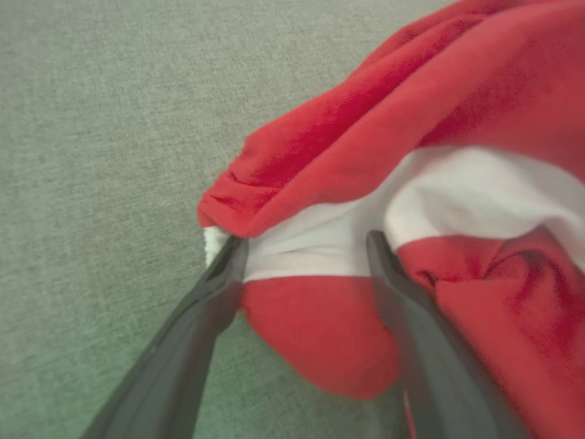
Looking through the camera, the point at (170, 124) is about 12.2 cm away.
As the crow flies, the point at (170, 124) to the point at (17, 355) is 9.3 cm.
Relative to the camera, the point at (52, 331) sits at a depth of 8.7 cm.
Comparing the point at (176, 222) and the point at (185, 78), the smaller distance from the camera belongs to the point at (176, 222).
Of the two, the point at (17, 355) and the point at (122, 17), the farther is the point at (122, 17).
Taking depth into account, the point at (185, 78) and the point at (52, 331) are 11.0 cm apart.
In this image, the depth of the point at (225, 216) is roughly 9.6 cm.
